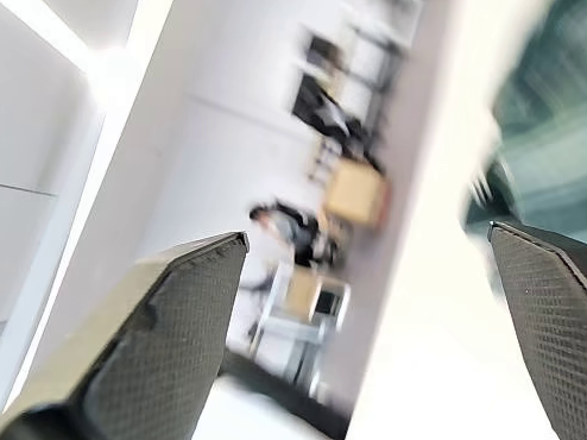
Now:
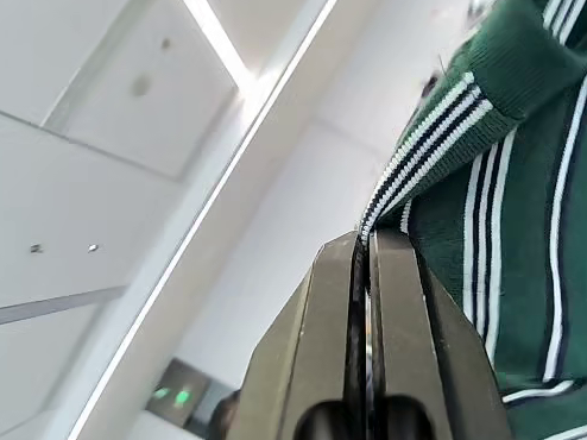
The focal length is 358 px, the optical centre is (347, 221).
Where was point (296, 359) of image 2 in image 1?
moved
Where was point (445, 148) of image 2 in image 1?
moved
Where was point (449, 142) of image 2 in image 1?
moved
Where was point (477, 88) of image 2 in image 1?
moved
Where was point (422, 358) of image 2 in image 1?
moved
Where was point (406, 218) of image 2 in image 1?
moved
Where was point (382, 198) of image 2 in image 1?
moved
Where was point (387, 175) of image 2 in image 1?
moved
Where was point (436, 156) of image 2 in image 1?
moved
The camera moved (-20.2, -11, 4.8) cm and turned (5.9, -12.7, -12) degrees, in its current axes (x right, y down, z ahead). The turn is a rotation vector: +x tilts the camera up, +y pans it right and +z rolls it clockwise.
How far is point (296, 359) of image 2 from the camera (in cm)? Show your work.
Same point in image 1: it moved, so can't triangulate
Depth ≈ 5.9 cm
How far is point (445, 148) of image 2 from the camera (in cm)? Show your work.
Same point in image 1: it moved, so can't triangulate
Depth ≈ 8.4 cm
